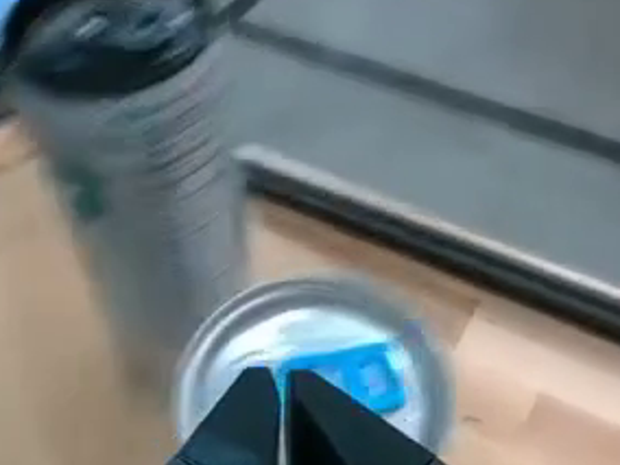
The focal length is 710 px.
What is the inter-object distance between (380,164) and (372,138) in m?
0.088

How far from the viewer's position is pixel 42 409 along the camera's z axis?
27.1cm

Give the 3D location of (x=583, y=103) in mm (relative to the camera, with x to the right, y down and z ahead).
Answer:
(651, -306, 1822)

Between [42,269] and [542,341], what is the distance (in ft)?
1.001

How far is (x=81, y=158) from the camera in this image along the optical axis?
0.167 meters

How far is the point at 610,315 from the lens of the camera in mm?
453

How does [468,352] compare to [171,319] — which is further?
[468,352]

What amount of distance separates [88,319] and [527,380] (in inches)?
10.67

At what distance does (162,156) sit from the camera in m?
0.170

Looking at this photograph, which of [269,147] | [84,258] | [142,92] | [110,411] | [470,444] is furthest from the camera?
[269,147]

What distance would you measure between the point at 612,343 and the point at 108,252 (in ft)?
1.179

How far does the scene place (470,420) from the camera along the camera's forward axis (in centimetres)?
42.4

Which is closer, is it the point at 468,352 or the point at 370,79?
the point at 468,352

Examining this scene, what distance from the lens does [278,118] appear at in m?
1.823

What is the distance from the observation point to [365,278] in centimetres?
48.6

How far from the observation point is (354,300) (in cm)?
14.7

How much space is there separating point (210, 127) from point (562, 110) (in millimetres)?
1768

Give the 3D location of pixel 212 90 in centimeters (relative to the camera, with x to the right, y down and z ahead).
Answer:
(-2.4, -3.4, 17.1)

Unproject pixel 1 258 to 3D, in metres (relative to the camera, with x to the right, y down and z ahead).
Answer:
(-0.145, 0.012, 0.319)

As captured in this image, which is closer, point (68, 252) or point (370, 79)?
point (68, 252)

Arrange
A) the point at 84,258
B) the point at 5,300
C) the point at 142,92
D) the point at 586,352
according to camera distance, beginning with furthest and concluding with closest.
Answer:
1. the point at 586,352
2. the point at 5,300
3. the point at 84,258
4. the point at 142,92

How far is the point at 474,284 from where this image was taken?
481 millimetres

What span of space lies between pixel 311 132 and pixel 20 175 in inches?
57.53
